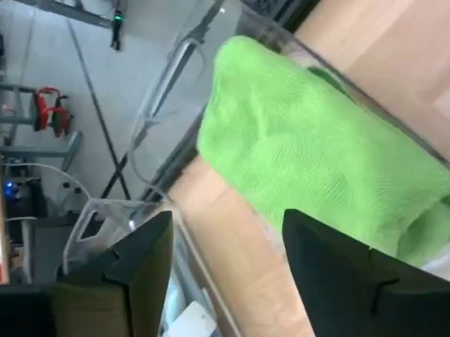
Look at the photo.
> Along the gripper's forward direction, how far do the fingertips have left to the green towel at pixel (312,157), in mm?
approximately 64 millimeters
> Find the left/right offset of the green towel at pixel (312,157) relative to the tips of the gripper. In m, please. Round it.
right: 0.05 meters
